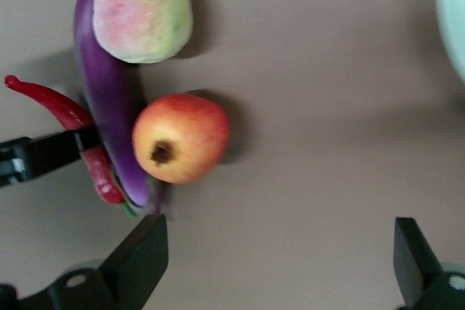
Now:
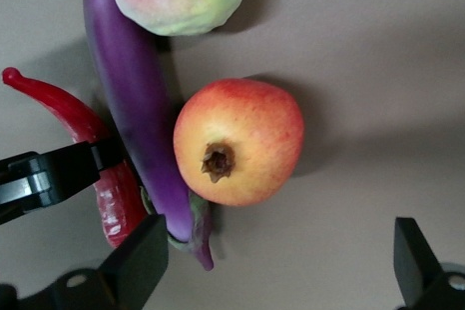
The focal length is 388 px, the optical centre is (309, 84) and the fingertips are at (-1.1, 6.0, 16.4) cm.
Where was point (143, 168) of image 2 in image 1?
[113, 151]
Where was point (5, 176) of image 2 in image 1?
out of view
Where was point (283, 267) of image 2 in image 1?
[216, 229]
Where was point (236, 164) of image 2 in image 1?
[173, 156]
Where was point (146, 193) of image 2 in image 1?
[114, 170]
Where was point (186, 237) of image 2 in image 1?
[143, 203]
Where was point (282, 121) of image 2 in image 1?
[209, 128]
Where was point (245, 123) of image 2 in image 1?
[182, 129]
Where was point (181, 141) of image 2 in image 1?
[137, 137]
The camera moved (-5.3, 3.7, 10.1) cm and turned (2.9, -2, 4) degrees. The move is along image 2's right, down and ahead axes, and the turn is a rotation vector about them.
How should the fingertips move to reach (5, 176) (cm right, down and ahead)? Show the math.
In image 1: out of view, so can't triangulate
Depth by eye ~ 22.6 cm
Right of the camera ~ -18.0 cm
Down from the camera ~ 5.4 cm
From the fingertips = (right, down, depth) - fingertips = (-18.0, 5.4, 22.6) - (-1.1, 6.0, 16.4) = (-16.9, -0.6, 6.2) cm
Would closing now pinch that exact spot? no
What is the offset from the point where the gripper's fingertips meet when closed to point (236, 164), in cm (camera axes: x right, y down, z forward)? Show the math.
In image 1: (173, 156)
Lens distortion: small
Corrected for the turn = (173, 156) rotated by (-2.9, 2, -4) degrees = (193, 184)
Parallax in x = 193 - 236 = -43 px
Pixels from centre = 193 - 309 = -116 px
Depth = (focal length * move right - pixels from centre * move ahead) / parallax = (388 * (-5.3) - (-116) * 10.1) / (-43) = (-2056.4 - (-1171.6)) / (-43) = -884.8 / (-43) = 20.6 cm
Right of the camera = (x - centre x) * depth / focal length = (236 - 309) * 20.6 / 388 = -3.9 cm
Down from the camera = (y - centre y) * depth / focal length = (164 - 84) * 20.6 / 388 = 4.2 cm
From the fingertips = (right, down, depth) - fingertips = (-3.9, 4.2, 20.6) - (-1.1, 6.0, 16.4) = (-2.8, -1.8, 4.2) cm
Would closing now pinch that exact spot? no
